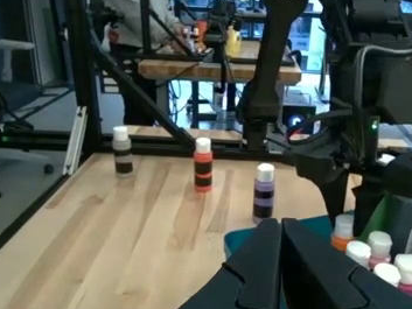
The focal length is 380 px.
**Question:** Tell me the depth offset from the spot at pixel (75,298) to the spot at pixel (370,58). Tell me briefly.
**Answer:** Approximately -12.9 cm.

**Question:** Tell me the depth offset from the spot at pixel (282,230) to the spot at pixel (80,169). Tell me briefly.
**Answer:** Approximately 70.9 cm.

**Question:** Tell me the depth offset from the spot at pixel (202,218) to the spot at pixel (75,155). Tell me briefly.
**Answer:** Approximately 16.9 cm.

